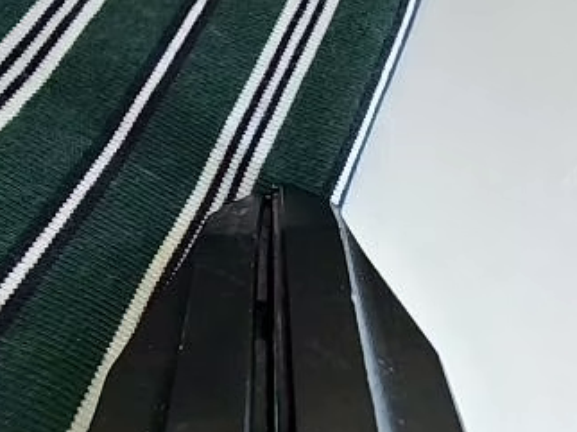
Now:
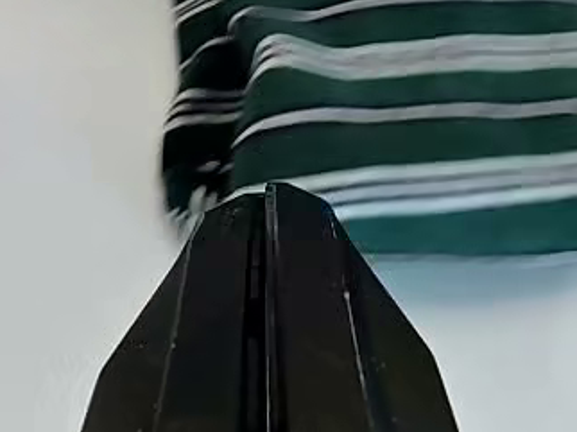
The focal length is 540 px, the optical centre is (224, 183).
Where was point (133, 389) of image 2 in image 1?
on the gripper
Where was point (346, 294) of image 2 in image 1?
on the gripper
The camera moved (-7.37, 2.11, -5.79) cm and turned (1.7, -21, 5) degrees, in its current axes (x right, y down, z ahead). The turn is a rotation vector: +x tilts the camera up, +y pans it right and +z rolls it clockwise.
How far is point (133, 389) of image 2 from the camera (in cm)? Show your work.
Same point in image 1: it moves with the camera, so can't triangulate
Depth by eye ≈ 6.0 cm
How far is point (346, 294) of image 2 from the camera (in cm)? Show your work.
Same point in image 1: it moves with the camera, so can't triangulate
Depth by eye ≈ 6.6 cm
